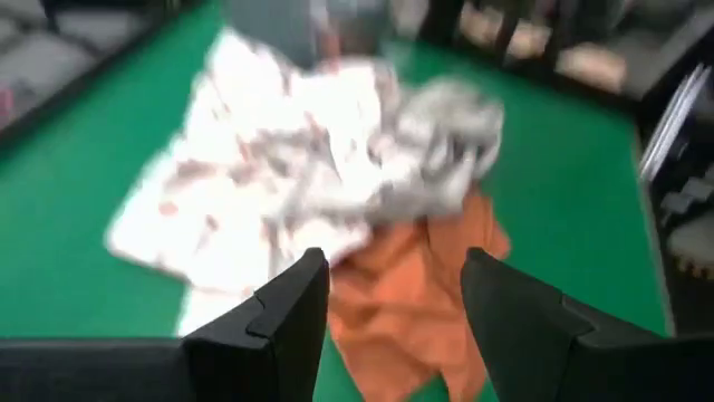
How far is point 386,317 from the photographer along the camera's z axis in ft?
0.999

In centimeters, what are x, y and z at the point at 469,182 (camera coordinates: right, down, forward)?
(12.1, -2.4, 40.0)

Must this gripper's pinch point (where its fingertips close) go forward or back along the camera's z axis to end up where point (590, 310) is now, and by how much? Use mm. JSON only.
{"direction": "back", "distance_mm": 43}

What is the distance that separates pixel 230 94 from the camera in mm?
403

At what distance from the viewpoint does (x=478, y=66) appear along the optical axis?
614 millimetres

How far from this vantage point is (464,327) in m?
0.317

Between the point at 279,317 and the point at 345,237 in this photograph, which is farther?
the point at 345,237

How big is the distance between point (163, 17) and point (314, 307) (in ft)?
1.977

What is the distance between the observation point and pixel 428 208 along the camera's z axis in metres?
0.360

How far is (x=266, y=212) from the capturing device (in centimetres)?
34.4

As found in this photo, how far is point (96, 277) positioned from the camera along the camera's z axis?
0.322 m

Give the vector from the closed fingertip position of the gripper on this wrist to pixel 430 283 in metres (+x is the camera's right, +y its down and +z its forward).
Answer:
(0.052, 0.051, 0.212)

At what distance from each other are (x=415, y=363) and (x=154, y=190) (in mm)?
275

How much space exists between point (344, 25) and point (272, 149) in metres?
0.174

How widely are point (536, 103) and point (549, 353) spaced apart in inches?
24.17

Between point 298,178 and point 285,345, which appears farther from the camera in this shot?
point 298,178

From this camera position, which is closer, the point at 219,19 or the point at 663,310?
the point at 663,310

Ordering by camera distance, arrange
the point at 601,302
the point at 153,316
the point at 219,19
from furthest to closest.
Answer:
the point at 219,19, the point at 601,302, the point at 153,316

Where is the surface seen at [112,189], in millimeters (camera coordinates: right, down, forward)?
(-258, -16, 372)

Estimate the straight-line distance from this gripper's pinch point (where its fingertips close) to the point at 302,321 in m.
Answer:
0.042

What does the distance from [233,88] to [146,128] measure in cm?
11.8

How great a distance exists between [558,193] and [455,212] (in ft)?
0.644

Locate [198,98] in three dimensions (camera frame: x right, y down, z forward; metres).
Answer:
(-0.185, -0.120, 0.410)

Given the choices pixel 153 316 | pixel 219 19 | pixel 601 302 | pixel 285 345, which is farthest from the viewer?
pixel 219 19

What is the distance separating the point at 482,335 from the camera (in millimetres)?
90

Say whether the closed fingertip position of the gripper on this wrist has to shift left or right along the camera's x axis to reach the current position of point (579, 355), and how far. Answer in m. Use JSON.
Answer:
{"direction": "right", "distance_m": 0.024}

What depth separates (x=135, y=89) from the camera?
0.451 metres
